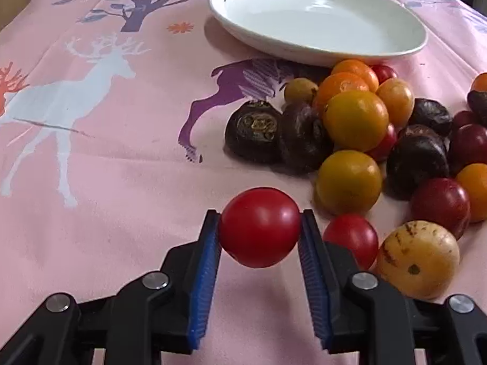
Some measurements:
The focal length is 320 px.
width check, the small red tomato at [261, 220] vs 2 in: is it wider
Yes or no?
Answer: no
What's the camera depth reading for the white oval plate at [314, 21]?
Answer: 15.1 in
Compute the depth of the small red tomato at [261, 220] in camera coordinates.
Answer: 4.1 in
